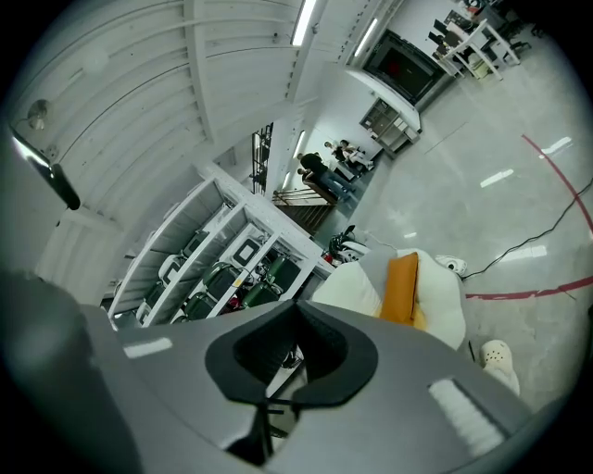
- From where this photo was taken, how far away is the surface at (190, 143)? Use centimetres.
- Looking through the camera, the surface at (190, 143) is about 150.3 cm away.
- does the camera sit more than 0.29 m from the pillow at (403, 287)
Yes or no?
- Yes
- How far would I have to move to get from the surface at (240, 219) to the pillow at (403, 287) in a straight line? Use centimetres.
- The surface at (240, 219) and the pillow at (403, 287) sit about 144.8 cm from each other.
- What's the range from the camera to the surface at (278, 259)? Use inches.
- The distance between the lens and the surface at (278, 259) is 48.7 in.
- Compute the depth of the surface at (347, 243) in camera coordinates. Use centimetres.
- The distance from the camera to the surface at (347, 243) is 133.1 cm.
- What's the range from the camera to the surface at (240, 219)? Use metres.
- In camera coordinates, the surface at (240, 219) has a depth of 1.418 m.
